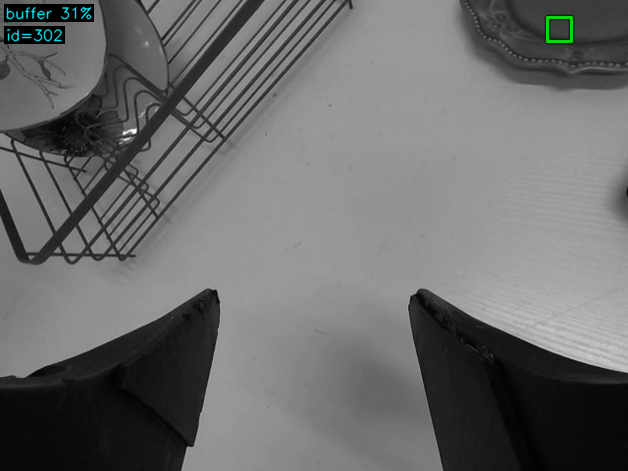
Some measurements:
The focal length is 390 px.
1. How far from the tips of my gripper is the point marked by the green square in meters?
0.301 meters
